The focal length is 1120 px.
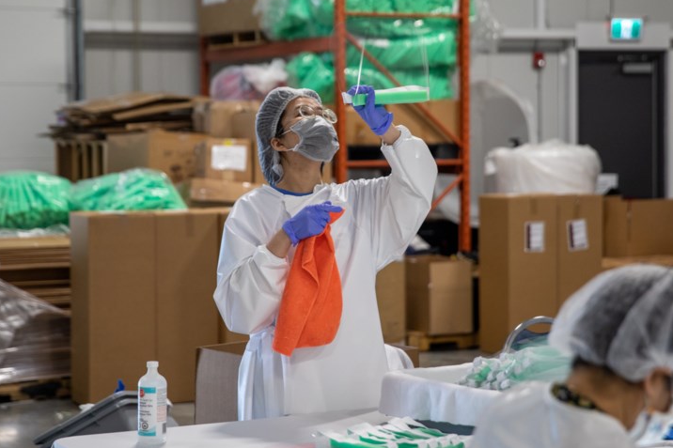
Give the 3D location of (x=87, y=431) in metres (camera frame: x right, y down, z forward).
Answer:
(-0.81, 0.68, 3.68)

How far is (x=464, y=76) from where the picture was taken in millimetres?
8345

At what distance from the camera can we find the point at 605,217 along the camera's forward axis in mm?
8469

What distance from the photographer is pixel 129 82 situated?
9.89m

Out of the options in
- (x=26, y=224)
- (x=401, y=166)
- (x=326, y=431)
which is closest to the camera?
(x=326, y=431)

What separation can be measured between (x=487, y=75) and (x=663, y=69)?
1991 mm

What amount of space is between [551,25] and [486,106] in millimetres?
1626

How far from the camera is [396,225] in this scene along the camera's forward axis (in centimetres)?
348

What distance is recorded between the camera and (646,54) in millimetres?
11791

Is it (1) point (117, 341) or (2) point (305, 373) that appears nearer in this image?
(2) point (305, 373)

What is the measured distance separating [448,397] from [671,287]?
1.11 meters

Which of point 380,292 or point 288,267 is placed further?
point 380,292

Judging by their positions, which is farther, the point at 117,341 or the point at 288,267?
the point at 117,341

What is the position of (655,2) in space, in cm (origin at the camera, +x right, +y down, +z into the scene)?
(337, -235, 1186)

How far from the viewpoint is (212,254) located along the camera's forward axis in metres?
6.23

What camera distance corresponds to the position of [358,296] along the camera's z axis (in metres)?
3.39

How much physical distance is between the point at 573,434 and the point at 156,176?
203 inches

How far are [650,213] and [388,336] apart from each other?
103 inches

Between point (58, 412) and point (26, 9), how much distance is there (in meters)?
4.51

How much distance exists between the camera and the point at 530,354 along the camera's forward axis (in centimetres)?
279

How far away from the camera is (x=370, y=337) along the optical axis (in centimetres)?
341

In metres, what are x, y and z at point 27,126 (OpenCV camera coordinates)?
(-2.61, -0.82, 9.44)

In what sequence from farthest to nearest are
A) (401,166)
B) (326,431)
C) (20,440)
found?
(20,440) → (401,166) → (326,431)
